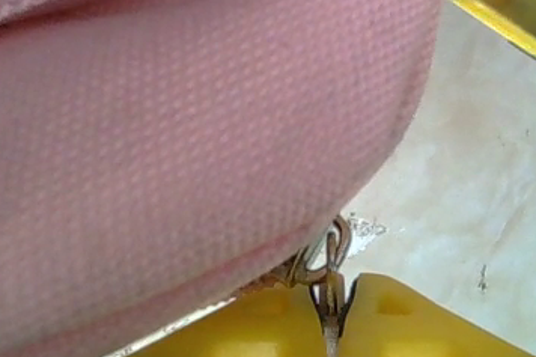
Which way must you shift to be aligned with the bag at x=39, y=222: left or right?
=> Left.
